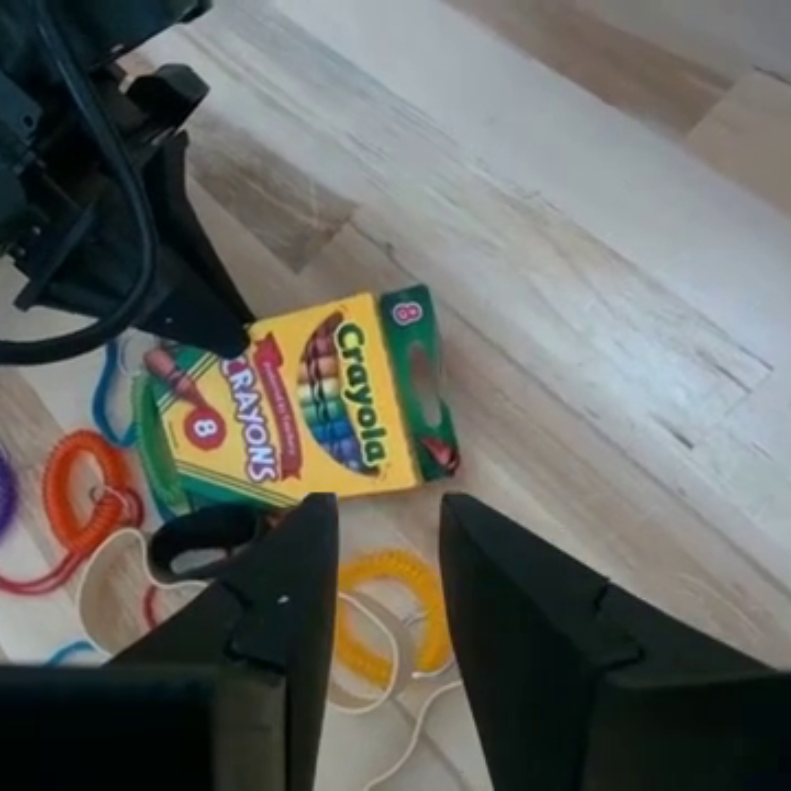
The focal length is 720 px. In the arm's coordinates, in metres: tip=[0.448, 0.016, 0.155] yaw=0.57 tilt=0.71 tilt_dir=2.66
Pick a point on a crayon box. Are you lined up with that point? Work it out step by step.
Crayon box: pixel (299, 418)
Going straight down, the gripper lands at: (530, 551)
Offset right in the image ≈ -0.075 m
Offset up in the image ≈ 0.047 m
Image right, in the arm's axes = (cos(yaw), sin(yaw)) = (cos(0.57), sin(0.57)) = (0.842, 0.540)
Image up, in the arm's axes = (-sin(yaw), cos(yaw)) = (-0.540, 0.842)
Move = offset right × image right + offset up × image up = -0.075 × (0.842, 0.540) + 0.047 × (-0.540, 0.842) = (-0.089, -0.001) m
Goal = tip + move = (0.448, 0.016) + (-0.089, -0.001) = (0.359, 0.015) m
Length of the move = √((-0.089)² + (-0.001)²) = 0.089 m
Lined up (within 0.02 m)? 0.089 ≥ 0.02, so no
